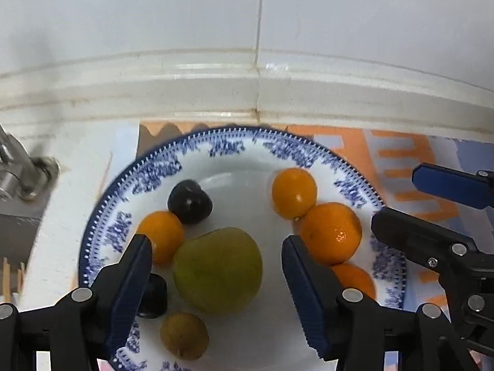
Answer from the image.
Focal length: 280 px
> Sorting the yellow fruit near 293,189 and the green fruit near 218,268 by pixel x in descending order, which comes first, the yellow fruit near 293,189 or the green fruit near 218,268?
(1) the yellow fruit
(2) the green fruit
(1)
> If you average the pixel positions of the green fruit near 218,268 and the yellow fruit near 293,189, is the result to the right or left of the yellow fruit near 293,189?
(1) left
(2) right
(1)
